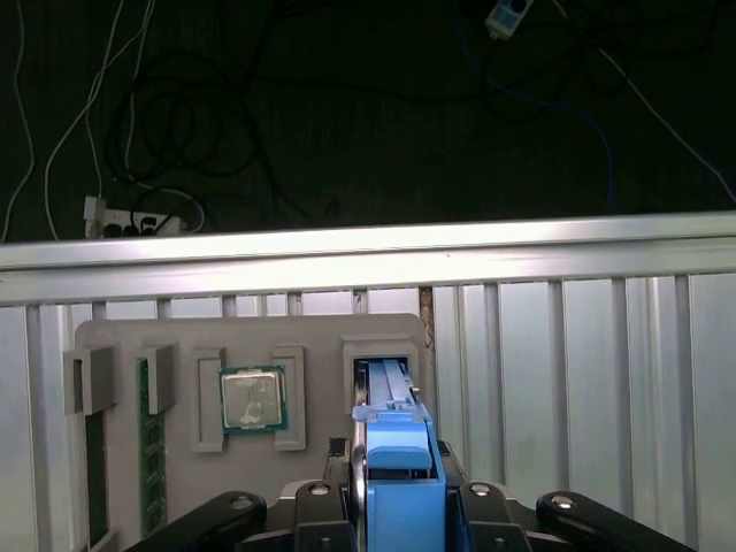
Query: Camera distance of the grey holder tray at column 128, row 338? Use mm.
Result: 266mm.
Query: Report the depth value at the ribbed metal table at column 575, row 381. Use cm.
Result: 28.0cm.
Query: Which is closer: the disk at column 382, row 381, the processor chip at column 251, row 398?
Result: The disk.
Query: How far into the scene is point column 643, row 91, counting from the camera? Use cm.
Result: 111.8cm.
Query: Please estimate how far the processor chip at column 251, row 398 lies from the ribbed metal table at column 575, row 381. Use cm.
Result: 19.6cm.
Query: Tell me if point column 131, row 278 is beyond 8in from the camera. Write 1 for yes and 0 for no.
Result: 1
